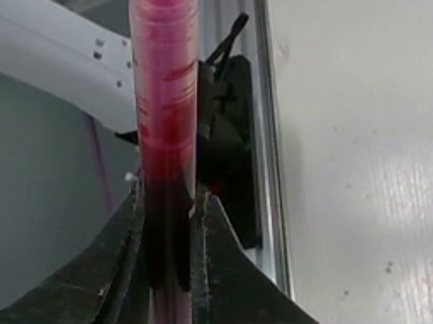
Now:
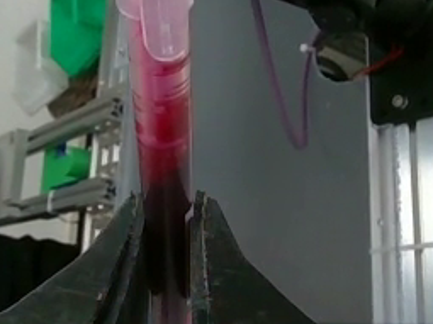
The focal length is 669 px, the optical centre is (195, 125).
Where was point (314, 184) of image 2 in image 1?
hidden
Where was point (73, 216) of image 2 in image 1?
out of view
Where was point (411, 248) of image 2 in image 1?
out of view
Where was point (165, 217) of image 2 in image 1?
on the gripper
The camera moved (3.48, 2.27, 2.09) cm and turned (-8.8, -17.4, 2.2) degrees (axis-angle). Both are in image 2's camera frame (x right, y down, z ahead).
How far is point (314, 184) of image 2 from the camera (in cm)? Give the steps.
Match in image 1: hidden, so can't triangulate
Depth ≈ 63.1 cm
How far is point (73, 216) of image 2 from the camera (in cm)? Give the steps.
Match in image 1: out of view, so can't triangulate
Depth ≈ 108.9 cm
